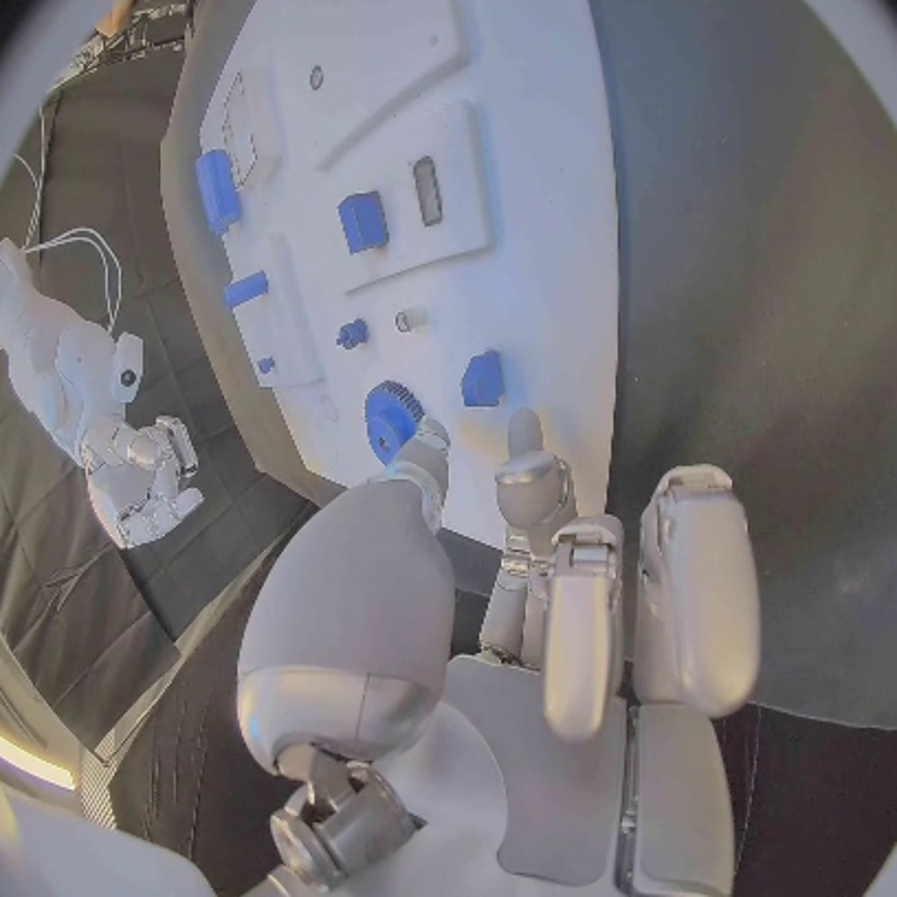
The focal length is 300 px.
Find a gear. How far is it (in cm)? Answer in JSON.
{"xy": [392, 423], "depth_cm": 19.0}
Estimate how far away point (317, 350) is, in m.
0.226
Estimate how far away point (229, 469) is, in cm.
98.1
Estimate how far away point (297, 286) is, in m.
0.196
